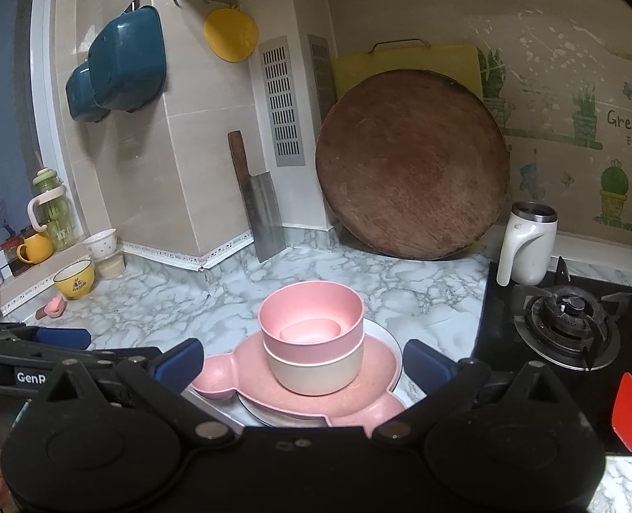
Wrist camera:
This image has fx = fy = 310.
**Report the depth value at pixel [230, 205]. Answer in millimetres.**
About 644 millimetres.

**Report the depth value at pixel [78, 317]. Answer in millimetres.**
About 571 millimetres.

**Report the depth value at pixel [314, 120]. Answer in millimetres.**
About 611 millimetres.

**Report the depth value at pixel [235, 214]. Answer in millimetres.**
About 659 millimetres.

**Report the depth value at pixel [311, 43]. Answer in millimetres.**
About 561 millimetres.

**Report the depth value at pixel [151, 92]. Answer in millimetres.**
About 448 millimetres.

